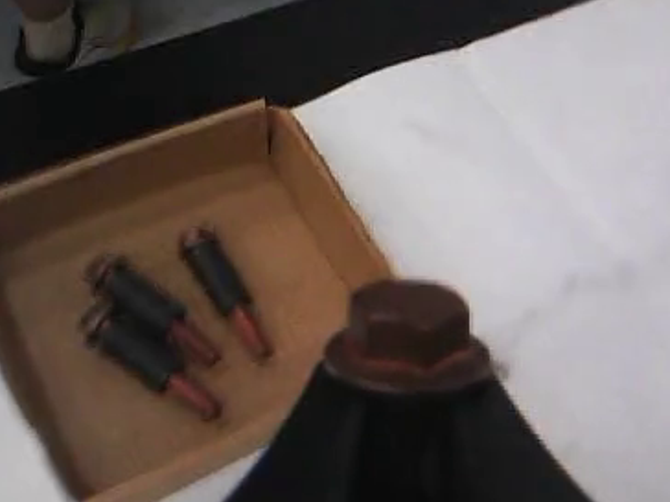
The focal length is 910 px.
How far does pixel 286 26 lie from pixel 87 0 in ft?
3.564

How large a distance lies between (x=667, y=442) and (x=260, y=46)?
0.276 metres

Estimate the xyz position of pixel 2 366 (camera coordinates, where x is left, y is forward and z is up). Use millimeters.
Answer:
(133, 383, -46)

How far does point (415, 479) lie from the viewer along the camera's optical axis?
0.102m

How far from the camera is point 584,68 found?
481 mm

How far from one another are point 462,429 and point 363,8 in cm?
41.5

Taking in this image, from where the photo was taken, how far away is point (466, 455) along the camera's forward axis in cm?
9.4

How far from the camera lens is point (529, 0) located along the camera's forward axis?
19.51 inches

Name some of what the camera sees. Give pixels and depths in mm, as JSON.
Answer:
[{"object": "held bolt", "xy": [407, 330], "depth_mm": 100}]

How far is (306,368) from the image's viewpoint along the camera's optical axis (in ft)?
1.325

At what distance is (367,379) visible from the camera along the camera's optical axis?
3.98 inches

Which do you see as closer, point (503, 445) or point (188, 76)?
point (503, 445)

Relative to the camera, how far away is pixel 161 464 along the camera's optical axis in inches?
15.08

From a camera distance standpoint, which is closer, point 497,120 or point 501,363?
point 501,363

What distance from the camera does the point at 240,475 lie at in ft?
1.265

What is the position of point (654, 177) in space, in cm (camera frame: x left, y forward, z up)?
(-16.4, 45.6, 3.8)

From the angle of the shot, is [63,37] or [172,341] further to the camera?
[63,37]
